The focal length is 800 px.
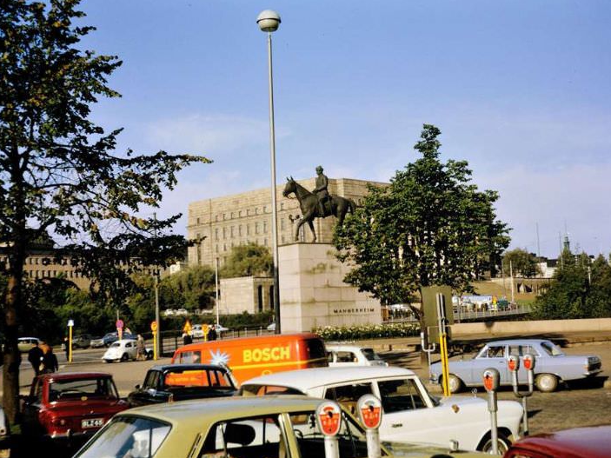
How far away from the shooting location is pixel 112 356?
50.6 meters

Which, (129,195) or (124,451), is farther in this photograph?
(129,195)

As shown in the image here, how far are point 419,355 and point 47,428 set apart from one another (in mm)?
25644

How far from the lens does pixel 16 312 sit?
17259 mm

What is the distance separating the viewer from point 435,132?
3796 cm

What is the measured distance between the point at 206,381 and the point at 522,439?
993 centimetres

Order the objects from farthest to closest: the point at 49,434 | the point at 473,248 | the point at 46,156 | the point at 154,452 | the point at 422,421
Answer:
the point at 473,248 → the point at 46,156 → the point at 49,434 → the point at 422,421 → the point at 154,452

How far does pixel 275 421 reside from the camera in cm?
582

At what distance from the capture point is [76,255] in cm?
1819

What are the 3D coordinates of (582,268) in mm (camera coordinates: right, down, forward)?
(22149, 3194, 63496)

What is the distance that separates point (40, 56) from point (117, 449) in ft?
43.1

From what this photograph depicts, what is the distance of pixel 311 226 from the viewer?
1674 inches

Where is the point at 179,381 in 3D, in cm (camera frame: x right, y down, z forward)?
(-233, 283, 1475)

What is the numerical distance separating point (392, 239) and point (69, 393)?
76.9 ft

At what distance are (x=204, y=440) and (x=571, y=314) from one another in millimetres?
52758

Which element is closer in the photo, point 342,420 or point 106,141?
point 342,420

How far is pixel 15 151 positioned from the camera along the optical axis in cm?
1705

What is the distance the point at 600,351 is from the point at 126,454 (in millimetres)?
33178

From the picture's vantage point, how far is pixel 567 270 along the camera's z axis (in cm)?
6029

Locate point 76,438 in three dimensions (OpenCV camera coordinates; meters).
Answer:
(-3.97, 3.62, 13.81)

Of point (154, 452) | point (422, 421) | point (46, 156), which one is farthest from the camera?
point (46, 156)

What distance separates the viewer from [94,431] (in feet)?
45.8

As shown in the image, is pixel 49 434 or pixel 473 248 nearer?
pixel 49 434
